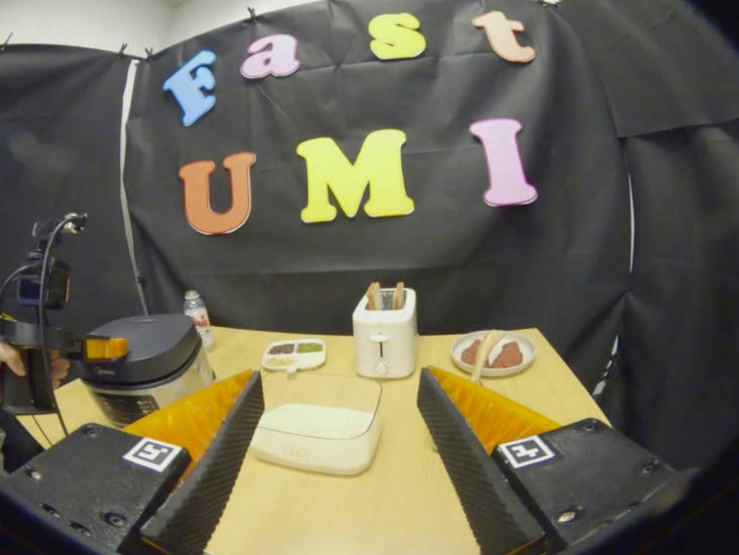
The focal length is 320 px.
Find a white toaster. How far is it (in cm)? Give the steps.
Pixel: (384, 327)
Endpoints: (354, 334), (416, 332)
Apparent size = √((416 − 354)² + (334 − 332)²) = 62 px
True size ≈ 12.7 cm
Depth = focal length × true size / apparent size = 320 × 12.7 / 62 = 65.5 cm
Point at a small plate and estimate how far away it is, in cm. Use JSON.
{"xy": [467, 340], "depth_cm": 72.3}
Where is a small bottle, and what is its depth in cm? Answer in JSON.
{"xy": [194, 305], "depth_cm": 78.6}
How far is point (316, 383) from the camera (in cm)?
53.7
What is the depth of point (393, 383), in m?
0.598
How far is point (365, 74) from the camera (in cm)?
91.9
